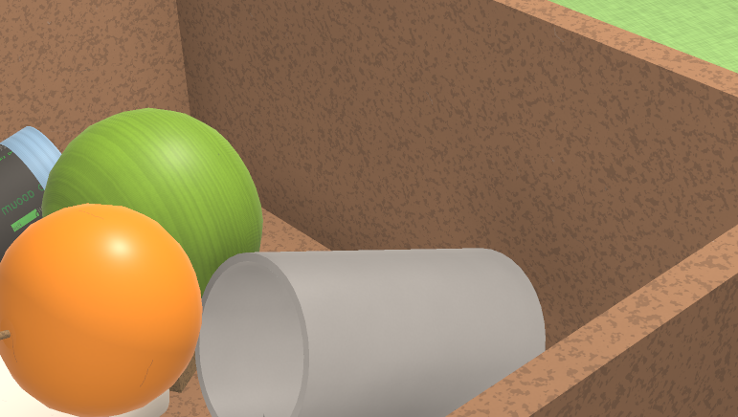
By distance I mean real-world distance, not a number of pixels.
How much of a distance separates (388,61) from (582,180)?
0.355ft

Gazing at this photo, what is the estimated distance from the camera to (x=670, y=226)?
498mm

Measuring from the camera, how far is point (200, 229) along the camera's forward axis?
48.7cm

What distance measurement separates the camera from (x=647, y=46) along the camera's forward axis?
0.48 m

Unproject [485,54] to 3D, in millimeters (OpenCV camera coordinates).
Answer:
(45, -60, 537)

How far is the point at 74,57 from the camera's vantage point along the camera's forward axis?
67.1cm

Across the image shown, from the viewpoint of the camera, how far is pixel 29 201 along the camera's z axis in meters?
0.58

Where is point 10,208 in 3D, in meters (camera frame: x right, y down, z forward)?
(-0.149, 0.000, 0.576)

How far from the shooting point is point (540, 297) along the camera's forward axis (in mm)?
571

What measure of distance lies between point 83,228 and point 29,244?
0.02m

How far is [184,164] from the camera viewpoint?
489mm

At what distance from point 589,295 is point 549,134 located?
2.66 inches

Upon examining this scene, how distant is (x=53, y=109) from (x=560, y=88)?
0.28 metres

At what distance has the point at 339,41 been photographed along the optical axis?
0.61 m

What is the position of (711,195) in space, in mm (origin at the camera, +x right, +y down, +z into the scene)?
(118, -4, 477)

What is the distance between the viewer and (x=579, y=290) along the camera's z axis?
550mm

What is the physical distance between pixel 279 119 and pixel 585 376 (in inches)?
13.95

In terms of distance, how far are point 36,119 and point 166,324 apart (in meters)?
0.27
